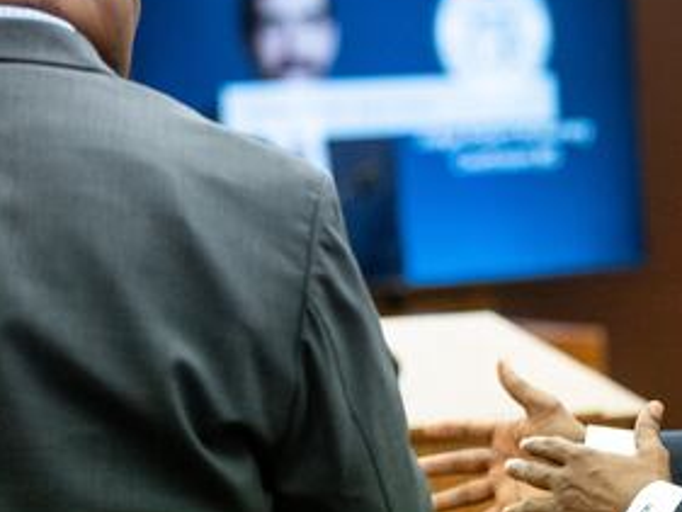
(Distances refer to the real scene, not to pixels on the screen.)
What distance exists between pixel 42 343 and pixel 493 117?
8348 mm

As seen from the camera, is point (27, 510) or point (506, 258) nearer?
point (27, 510)

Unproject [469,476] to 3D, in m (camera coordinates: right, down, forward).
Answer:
(0.15, 0.25, 4.99)

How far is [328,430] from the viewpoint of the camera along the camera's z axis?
3177 millimetres

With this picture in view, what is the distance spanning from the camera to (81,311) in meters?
3.06

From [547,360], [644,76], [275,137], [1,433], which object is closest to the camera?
[1,433]

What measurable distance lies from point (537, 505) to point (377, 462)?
63cm

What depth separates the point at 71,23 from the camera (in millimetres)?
3314

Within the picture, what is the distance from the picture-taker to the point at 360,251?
36.0 feet

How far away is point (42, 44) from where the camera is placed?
3227mm

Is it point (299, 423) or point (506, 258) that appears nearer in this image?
point (299, 423)

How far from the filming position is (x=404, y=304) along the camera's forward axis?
11.4 m

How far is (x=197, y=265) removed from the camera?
3.12 m

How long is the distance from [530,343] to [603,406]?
0.62 meters

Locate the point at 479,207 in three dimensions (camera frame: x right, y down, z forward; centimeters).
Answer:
(36, -13, 1133)

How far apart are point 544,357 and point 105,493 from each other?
8.09 feet

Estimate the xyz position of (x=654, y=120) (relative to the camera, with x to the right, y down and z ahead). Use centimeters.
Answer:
(91, -40, 1271)

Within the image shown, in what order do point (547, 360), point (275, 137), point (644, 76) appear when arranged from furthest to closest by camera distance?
point (644, 76) → point (275, 137) → point (547, 360)

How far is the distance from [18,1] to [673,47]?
9515 millimetres

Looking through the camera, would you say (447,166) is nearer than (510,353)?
No

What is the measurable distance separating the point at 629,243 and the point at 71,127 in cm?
874

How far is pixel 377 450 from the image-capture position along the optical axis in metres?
3.23

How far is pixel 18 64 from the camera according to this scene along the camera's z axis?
3202 millimetres
